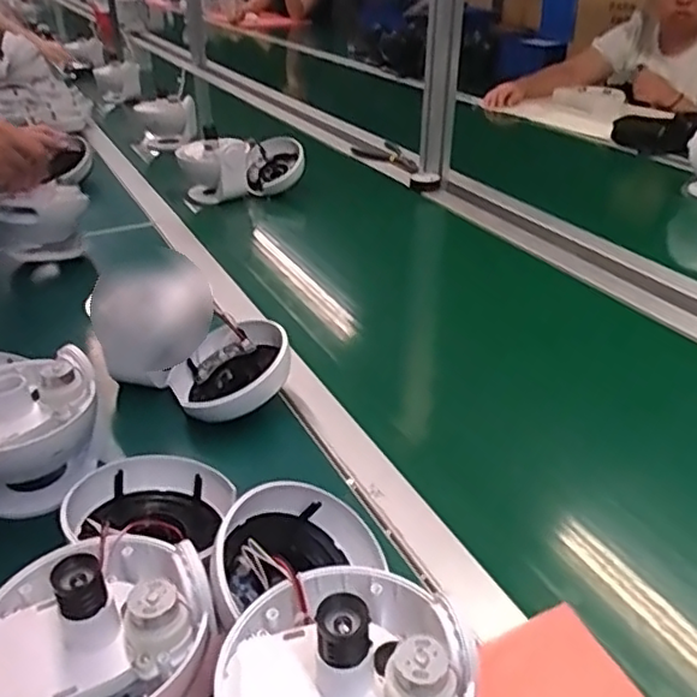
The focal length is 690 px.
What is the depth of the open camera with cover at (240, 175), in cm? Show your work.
Edges: (184, 176), (305, 157)
Real size ≈ 20.3 cm
Apparent size = √((305 - 184)² + (176 - 157)²) = 122 px
Distance = focal length · real size / apparent size = 690 · 20.3 / 122 = 114.8 cm
